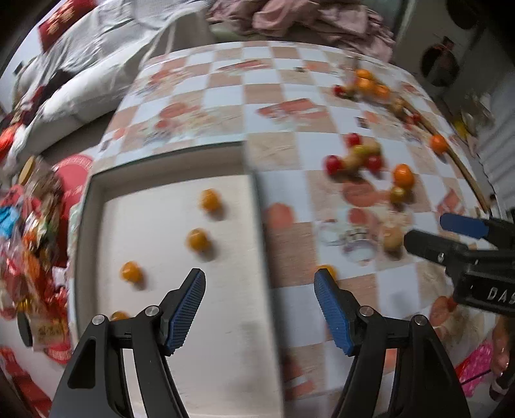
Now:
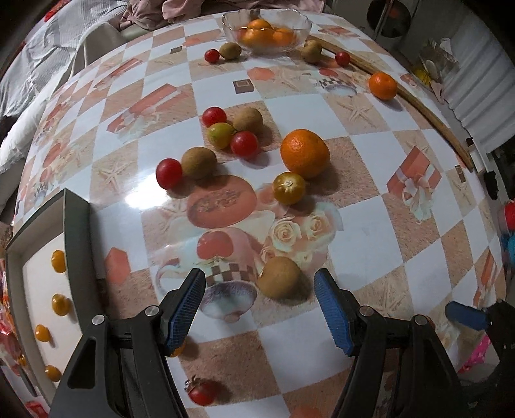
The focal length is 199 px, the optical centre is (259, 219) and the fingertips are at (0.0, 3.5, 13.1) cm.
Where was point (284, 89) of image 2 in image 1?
[385, 133]
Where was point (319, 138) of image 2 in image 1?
[410, 171]
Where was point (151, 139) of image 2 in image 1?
[306, 136]
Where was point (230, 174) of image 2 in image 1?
[364, 178]
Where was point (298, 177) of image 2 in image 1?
[403, 189]
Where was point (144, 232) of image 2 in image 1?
[308, 197]
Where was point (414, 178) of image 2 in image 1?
[450, 208]
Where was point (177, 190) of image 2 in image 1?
[333, 177]
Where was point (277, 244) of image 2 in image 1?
[388, 224]
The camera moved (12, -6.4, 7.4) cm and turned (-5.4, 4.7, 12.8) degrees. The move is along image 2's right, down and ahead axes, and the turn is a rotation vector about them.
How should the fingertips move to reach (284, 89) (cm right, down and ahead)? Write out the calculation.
Match in image 1: (385, 133)
Lens distortion: too large to triangulate
Depth by eye ≈ 18.1 cm
Right of the camera ≈ 2.7 cm
Down from the camera ≈ -14.2 cm
Offset = (right, down, depth) - fingertips = (2.7, -14.2, 18.1) - (0.0, 3.5, 13.1) = (2.7, -17.7, 5.0) cm
Between the fingers? no
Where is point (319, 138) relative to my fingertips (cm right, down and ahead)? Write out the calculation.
Match in image 1: (410, 171)
Lens distortion: too large to triangulate
Depth by eye ≈ 13.2 cm
Right of the camera ≈ 4.4 cm
Down from the camera ≈ -5.9 cm
Offset = (right, down, depth) - fingertips = (4.4, -5.9, 13.2) - (0.0, 3.5, 13.1) = (4.4, -9.4, 0.1) cm
Between the fingers? no
